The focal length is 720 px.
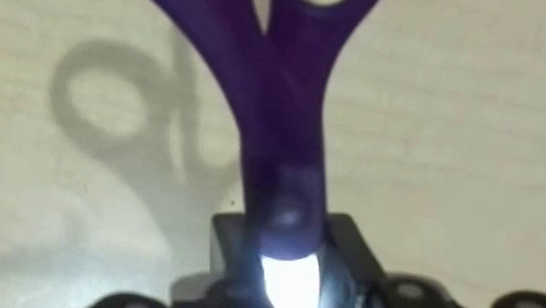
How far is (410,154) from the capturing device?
27.6cm

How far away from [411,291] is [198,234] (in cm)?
14.6

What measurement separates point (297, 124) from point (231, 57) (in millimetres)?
20

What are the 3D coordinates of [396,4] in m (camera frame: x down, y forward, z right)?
(-0.051, 0.262, 0.041)

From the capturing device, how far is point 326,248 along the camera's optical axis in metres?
0.164

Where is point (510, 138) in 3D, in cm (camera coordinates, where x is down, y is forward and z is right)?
(-0.5, 28.1, 8.5)

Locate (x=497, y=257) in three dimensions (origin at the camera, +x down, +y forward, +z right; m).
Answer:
(0.041, 0.292, 0.085)

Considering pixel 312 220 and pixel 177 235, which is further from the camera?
pixel 177 235

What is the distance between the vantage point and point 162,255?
0.879ft

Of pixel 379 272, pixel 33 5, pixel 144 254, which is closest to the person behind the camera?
pixel 379 272

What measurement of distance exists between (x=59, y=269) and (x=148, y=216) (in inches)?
1.58

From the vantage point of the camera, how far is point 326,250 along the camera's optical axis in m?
0.164

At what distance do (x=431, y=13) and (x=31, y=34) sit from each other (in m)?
0.139

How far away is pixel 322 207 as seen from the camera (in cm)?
15.8

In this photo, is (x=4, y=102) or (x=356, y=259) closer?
(x=356, y=259)

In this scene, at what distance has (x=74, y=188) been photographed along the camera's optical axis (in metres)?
0.256

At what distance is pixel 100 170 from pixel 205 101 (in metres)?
0.046

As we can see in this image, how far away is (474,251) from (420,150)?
0.156 ft

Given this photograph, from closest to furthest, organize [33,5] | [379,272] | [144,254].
[379,272], [33,5], [144,254]

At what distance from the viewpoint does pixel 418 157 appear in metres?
0.277

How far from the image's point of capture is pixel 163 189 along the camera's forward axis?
26.2 centimetres

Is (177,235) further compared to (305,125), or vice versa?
(177,235)

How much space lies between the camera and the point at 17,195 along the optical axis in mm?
252
